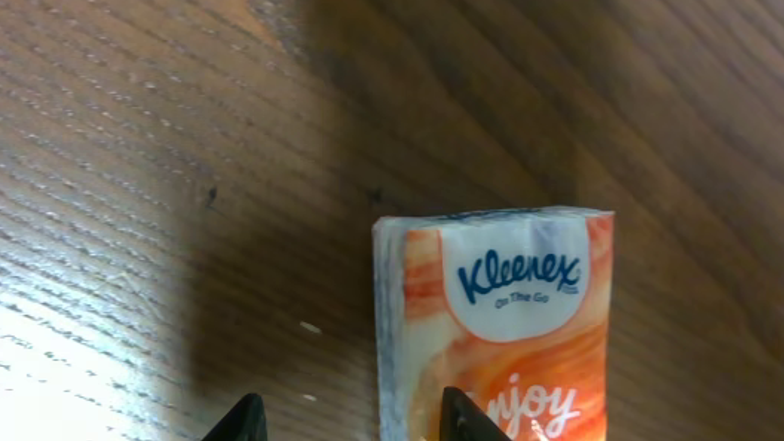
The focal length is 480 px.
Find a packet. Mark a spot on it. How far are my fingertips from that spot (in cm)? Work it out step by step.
Where the fingertips would meet: pixel (341, 434), depth ≈ 9.5 cm
Packet: pixel (493, 276), depth ≈ 9.7 cm
Ahead = object depth − fingertip depth = 9.7 − 9.5 = 0.2 cm
Right of the fingertips ≈ 3.1 cm
Down from the fingertips ≈ -3.1 cm
Distance = √(ahead² + right² + down²) = √(0.2² + 3.1² + (-3.1)²) = 4.4 cm
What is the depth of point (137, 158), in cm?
10.2
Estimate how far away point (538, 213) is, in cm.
11.0
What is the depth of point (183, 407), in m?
0.111
